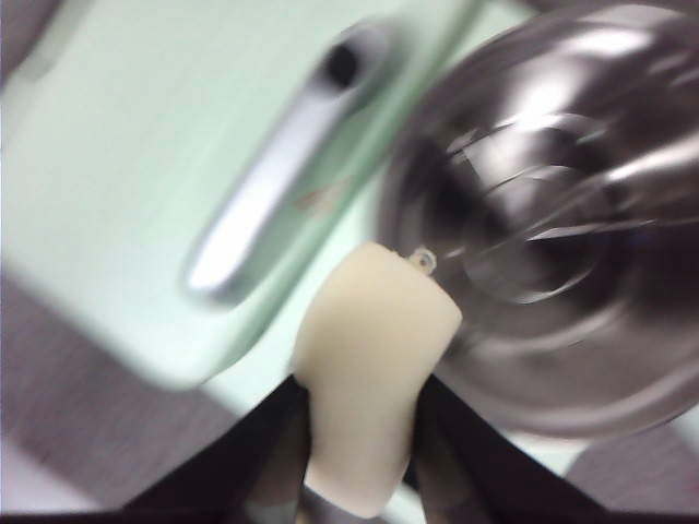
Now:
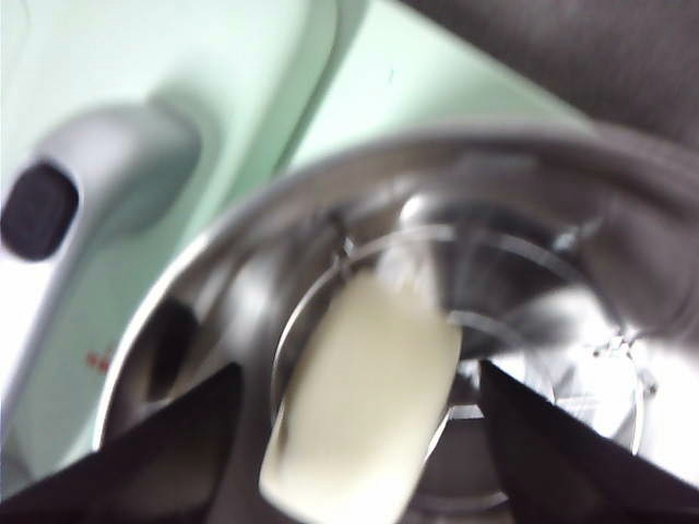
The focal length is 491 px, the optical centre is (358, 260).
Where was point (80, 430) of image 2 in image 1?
[282, 254]
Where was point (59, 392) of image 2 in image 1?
[287, 213]
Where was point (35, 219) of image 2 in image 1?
[330, 77]
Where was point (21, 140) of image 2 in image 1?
[280, 57]
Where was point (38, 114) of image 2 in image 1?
[294, 42]
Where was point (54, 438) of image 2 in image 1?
[271, 252]
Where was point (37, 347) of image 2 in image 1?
[309, 159]
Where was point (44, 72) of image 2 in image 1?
[302, 18]
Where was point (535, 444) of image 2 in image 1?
on the gripper
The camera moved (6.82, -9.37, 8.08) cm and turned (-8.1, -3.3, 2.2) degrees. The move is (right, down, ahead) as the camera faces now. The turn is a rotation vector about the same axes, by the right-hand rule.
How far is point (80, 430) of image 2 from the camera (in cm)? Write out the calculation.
Match in image 1: (282, 254)
Lens distortion: small
Without the rotation = (282, 254) rotated by (8.1, 3.3, -2.2) degrees = (309, 187)
Shift in y = 187 - 430 = -243 px
Pixels from centre = 187 - 260 = -73 px
Depth = (focal length * move down - pixels from centre * move ahead) / shift = (491 * (-9.37) - (-73) * 8.08) / (-243) = (-4600.67 - (-589.84)) / (-243) = -4010.83 / (-243) = 16.5 cm
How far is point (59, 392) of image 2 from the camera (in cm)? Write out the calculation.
Match in image 1: (287, 213)
Lens distortion: small
Without the rotation = (287, 213) rotated by (8.1, 3.3, -2.2) degrees = (311, 144)
Shift in x = 311 - 59 = 252 px
Pixels from centre = 311 - 358 = -47 px
Depth = (focal length * move right - pixels from centre * move ahead) / shift = (491 * 6.82 - (-47) * 8.08) / 252 = (3348.62 - (-379.76)) / 252 = 3728.38 / 252 = 14.8 cm
